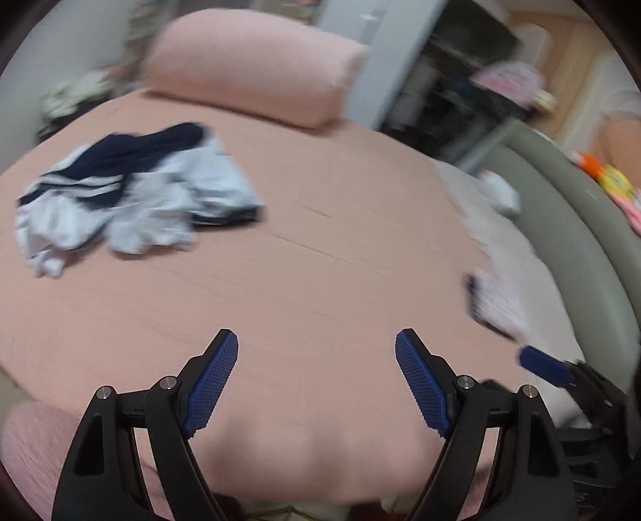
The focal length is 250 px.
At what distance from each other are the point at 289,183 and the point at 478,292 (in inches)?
20.70

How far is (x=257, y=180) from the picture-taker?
0.526m

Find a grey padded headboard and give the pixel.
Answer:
[581,225]

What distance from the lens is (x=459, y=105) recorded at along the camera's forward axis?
1.753 m

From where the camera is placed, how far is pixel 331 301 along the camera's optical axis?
393 mm

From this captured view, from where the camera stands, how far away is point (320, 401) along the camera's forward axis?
28.6 cm

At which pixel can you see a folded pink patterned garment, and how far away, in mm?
(496, 304), 505 mm

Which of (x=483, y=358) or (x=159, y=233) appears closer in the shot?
(x=159, y=233)

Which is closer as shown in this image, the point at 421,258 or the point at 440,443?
the point at 440,443

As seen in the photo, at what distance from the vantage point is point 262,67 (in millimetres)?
643

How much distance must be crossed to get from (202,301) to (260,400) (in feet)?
0.491

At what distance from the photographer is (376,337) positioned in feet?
1.242

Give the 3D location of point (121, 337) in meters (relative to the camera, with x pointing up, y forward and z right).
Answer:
(-0.086, 0.237, -0.241)

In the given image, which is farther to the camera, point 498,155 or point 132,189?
point 498,155

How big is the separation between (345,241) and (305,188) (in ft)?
0.569

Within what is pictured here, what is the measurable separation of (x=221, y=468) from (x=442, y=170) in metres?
1.485

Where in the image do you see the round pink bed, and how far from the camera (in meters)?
(320, 288), 0.401 meters

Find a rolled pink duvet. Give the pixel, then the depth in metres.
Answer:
(257,68), 0.643 metres

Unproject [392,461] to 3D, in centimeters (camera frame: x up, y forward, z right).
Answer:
(-26.4, 25.5, 10.6)

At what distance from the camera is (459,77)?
1.520 meters

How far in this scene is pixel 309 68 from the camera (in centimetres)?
65.9
